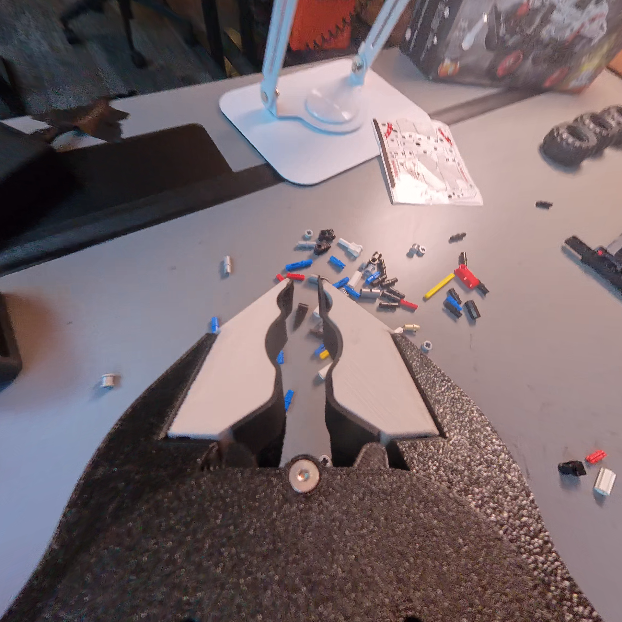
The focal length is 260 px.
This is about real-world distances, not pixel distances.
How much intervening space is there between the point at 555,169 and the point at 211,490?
47.9 cm

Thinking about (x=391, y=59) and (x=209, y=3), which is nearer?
(x=391, y=59)

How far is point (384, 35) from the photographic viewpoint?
291mm

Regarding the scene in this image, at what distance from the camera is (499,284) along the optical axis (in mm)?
248

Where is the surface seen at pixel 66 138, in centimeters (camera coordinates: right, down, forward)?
(-23.9, -16.8, 25.4)

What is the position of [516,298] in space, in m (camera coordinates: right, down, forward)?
(0.191, -0.011, 0.243)

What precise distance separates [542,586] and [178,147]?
1.161 feet

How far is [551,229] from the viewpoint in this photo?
0.937 ft

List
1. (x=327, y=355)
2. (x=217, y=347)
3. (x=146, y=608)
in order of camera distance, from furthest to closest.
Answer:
1. (x=327, y=355)
2. (x=217, y=347)
3. (x=146, y=608)

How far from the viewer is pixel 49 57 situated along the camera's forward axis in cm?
135.3

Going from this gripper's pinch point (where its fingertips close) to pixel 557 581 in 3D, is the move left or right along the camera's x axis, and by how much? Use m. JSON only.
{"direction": "right", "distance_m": 0.040}

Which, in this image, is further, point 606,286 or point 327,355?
point 606,286

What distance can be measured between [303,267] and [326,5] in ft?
6.89

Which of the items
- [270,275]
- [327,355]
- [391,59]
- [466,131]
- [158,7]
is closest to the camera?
[327,355]

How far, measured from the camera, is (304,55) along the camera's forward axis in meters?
1.60

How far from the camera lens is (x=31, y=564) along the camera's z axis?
136 millimetres

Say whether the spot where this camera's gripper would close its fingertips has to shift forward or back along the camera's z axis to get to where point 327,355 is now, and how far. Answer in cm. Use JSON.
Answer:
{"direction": "forward", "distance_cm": 4.4}

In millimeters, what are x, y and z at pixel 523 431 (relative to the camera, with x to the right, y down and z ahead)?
(159, 91, 195)

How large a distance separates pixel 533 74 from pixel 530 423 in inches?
19.36

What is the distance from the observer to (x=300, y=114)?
299 millimetres

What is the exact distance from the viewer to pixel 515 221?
28.4 centimetres

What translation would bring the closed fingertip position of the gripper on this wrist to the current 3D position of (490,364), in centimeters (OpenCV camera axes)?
(14.8, 5.8, 6.2)

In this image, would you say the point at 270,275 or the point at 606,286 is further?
the point at 606,286

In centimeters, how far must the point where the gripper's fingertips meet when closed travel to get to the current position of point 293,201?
14.2

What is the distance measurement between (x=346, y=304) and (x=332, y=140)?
0.864 ft

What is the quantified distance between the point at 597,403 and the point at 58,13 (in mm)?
2797

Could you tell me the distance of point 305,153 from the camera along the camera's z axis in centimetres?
28.2
